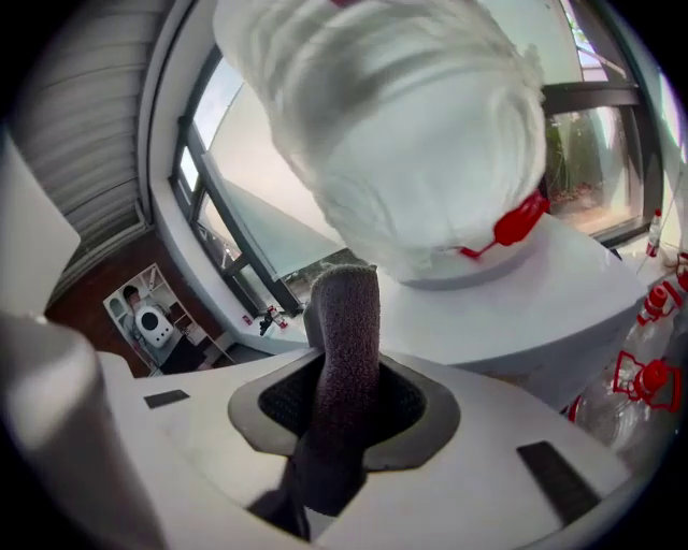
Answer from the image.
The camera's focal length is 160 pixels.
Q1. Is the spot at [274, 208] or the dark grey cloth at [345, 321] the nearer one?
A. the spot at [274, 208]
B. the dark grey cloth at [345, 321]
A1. B. the dark grey cloth at [345, 321]

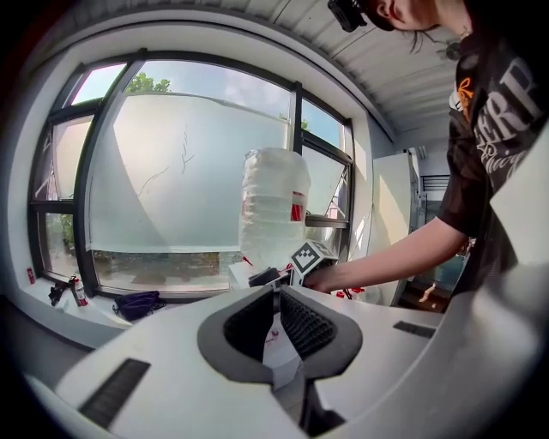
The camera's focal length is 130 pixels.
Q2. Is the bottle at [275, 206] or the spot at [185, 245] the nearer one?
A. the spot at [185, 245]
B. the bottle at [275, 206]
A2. B. the bottle at [275, 206]

